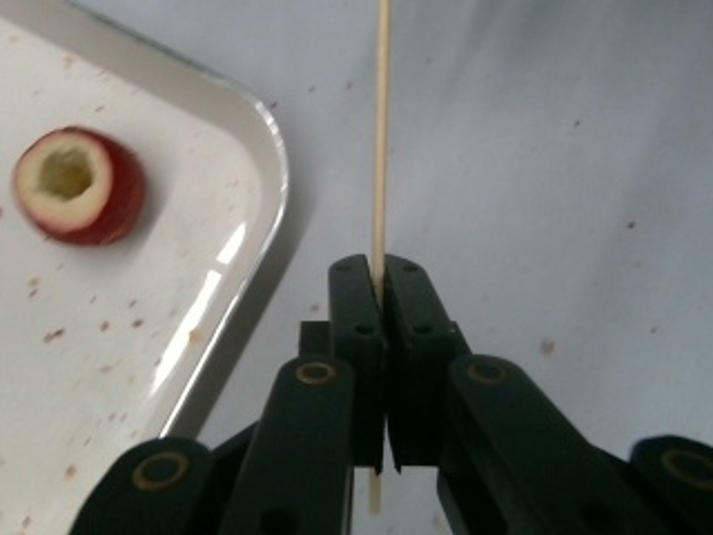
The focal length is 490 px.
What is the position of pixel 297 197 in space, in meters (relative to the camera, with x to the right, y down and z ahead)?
(-0.017, -0.020, 0.140)

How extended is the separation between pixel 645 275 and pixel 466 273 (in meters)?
0.050

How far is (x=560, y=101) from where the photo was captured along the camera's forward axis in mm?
146

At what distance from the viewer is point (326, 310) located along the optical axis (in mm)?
137

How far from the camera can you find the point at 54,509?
12.4 centimetres

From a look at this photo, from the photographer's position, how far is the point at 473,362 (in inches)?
2.88

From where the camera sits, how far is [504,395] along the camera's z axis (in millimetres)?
66

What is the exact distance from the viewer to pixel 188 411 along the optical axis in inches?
5.19

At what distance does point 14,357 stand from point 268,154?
3.55 inches

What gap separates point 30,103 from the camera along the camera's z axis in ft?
0.441

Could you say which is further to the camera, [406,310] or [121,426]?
[121,426]

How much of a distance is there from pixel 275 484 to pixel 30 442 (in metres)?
0.113

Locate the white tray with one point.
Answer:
(217, 324)

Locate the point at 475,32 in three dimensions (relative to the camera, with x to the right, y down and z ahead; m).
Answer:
(0.035, -0.070, 0.147)

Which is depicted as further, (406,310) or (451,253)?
(451,253)

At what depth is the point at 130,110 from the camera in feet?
0.447

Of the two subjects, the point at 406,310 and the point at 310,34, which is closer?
the point at 406,310

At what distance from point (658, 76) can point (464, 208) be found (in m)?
0.070
